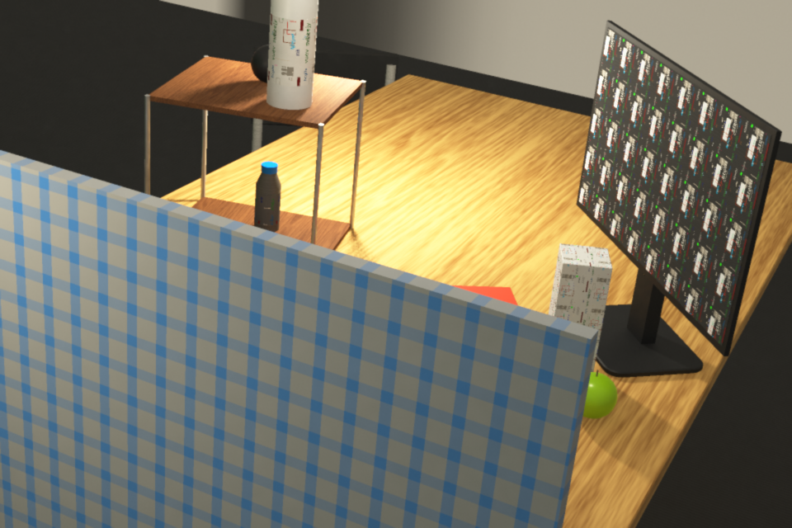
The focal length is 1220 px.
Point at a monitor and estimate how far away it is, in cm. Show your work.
Position in the image: (671, 202)
Opposite edges: (644, 375), (694, 74)
Span in pixels = √((694 - 644)² + (375 - 74)²) = 305 px
Real span ≈ 46.6 cm
Depth = focal length · real span / span in pixels = 1220 · 46.6 / 305 = 186.4 cm
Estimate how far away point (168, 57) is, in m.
6.24
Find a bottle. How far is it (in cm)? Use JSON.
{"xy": [267, 198], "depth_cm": 220.1}
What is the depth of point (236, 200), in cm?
237.7
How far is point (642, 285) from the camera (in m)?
1.96
